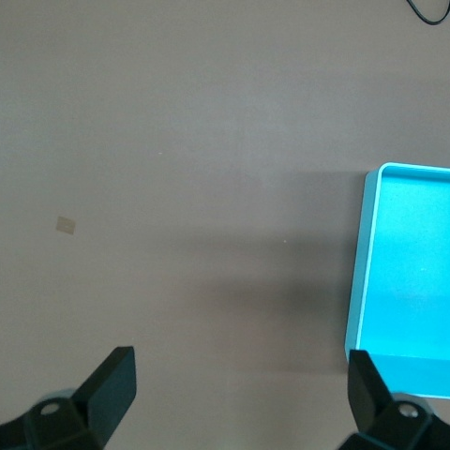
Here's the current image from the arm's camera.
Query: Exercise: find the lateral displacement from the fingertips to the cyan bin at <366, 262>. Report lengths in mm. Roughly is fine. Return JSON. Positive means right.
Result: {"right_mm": 145}
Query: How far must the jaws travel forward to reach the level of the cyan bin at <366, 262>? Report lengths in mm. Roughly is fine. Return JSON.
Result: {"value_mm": 328}
